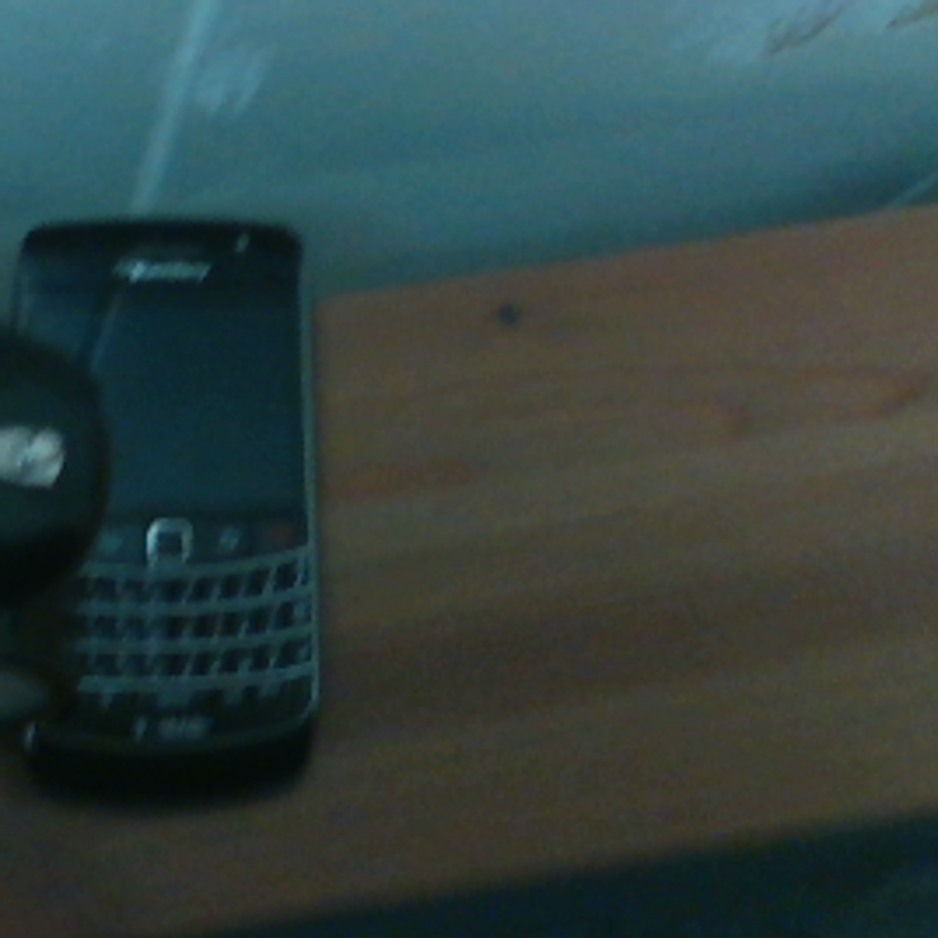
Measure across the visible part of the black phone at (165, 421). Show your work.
Actual span ≈ 11.2 cm
Opposite edges: (161, 220), (175, 790)
Span in pixels = sqrt((175 - 161)^2 + (790 - 220)^2) = 570 px
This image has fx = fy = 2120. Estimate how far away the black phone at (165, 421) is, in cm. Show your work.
Distance from the camera = focal length * actual span / span in pixels = 2120 * 11.2 / 570 = 41.7 cm
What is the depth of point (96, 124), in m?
0.403
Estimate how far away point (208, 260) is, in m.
0.423
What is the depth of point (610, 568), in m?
0.438
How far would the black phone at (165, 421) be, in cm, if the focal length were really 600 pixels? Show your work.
Distance from the camera = focal length * actual span / span in pixels = 600 * 11.2 / 570 = 11.8 cm
